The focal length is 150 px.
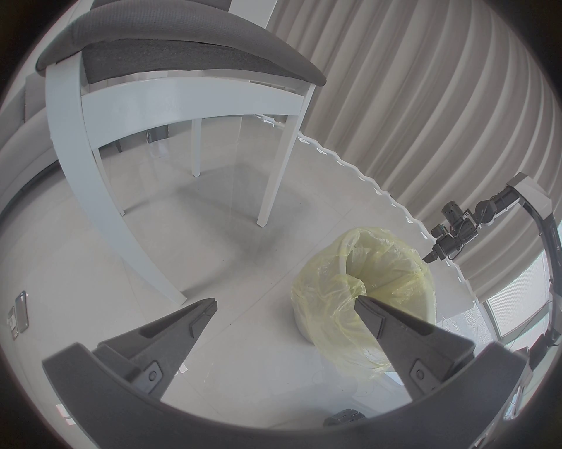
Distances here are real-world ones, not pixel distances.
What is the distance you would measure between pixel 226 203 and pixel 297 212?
11.16 inches

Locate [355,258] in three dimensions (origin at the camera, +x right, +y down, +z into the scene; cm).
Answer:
(15.5, 7.2, 29.7)

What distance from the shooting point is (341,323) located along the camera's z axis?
0.485ft

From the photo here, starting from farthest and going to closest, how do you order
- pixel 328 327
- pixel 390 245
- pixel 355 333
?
pixel 390 245, pixel 328 327, pixel 355 333

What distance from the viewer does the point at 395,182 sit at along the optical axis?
1.054 m

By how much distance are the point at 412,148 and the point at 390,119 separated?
0.932ft

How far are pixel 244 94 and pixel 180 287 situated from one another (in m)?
0.407

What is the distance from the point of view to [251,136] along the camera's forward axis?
1.053 m

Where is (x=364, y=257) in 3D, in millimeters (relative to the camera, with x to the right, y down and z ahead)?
(179, 72, 300)

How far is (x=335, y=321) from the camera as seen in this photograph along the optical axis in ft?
0.511

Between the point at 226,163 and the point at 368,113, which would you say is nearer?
the point at 226,163

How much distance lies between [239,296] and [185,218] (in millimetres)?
304

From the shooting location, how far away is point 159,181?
502mm

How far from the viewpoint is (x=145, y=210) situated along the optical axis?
40.6 centimetres

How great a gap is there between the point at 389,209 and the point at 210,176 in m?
1.174

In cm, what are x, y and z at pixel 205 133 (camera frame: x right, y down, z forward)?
(-53.8, -64.4, 89.8)

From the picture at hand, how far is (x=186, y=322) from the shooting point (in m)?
0.060

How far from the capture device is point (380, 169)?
110.8cm

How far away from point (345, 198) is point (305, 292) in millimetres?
754

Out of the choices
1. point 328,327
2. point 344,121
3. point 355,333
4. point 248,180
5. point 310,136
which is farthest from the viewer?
point 310,136

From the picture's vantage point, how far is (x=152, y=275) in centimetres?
16.8

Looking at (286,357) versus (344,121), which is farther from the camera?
(344,121)
